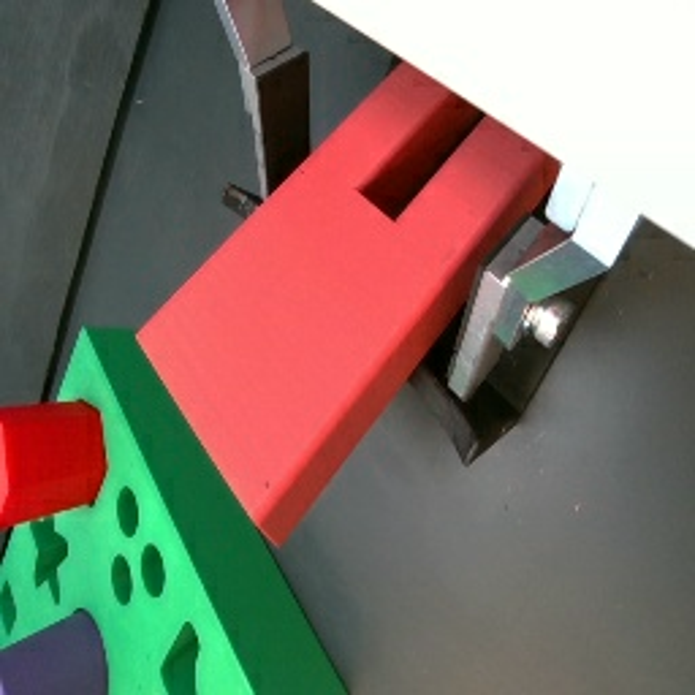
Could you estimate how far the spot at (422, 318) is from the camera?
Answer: From the viewpoint of this photo, the spot at (422, 318) is 12.4 centimetres away.
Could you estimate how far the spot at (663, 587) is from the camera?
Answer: The depth at the spot at (663, 587) is 15.4 centimetres.
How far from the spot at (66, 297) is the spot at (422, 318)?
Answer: Measured in 3D, the distance from the spot at (422, 318) to the spot at (66, 297) is 35.9 centimetres.
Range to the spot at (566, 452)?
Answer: Relative to the camera, the spot at (566, 452) sits at a depth of 17.1 centimetres.
